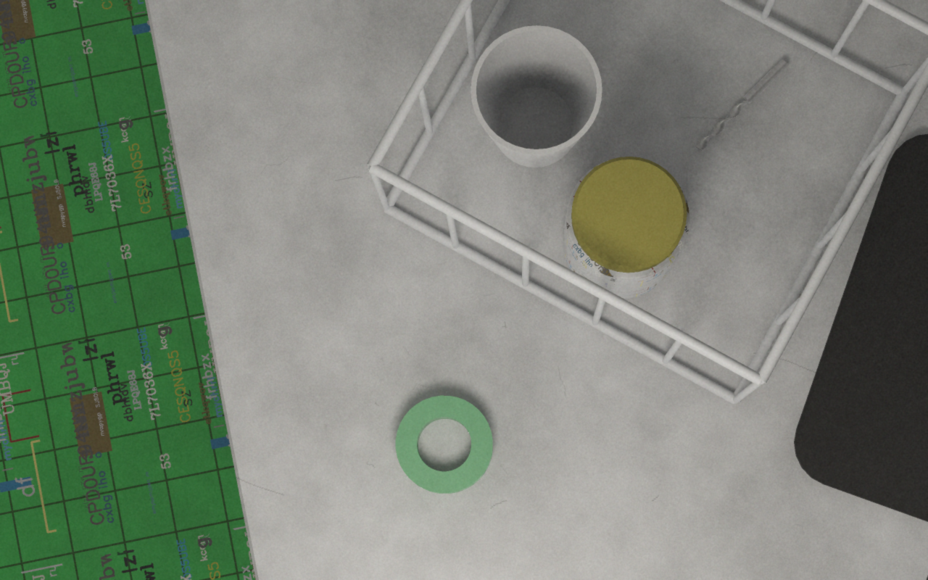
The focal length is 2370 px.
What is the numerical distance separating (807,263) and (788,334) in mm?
160

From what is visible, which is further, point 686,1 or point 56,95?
point 56,95

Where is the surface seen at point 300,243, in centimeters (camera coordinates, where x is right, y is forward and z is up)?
(-9.8, 142.0, 2.8)

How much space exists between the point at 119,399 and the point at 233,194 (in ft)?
3.126

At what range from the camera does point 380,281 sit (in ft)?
4.648

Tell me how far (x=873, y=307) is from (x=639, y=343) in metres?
0.140

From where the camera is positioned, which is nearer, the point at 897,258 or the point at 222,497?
the point at 897,258

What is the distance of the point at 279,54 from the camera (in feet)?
4.705

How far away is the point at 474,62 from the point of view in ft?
4.680

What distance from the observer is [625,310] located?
125.9 centimetres

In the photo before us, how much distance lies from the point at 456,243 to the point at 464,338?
0.061m

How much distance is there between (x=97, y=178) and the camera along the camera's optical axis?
236.8 cm

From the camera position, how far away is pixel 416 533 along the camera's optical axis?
139.9 cm

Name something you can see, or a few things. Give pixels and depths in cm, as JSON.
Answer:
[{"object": "jar", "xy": [626, 225], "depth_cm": 129.3}, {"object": "cup", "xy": [536, 93], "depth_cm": 142.4}]

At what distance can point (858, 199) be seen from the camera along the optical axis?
4.139ft

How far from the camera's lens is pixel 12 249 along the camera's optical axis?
2.361m

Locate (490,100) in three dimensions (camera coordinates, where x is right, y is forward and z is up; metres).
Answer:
(0.015, 1.381, 0.111)
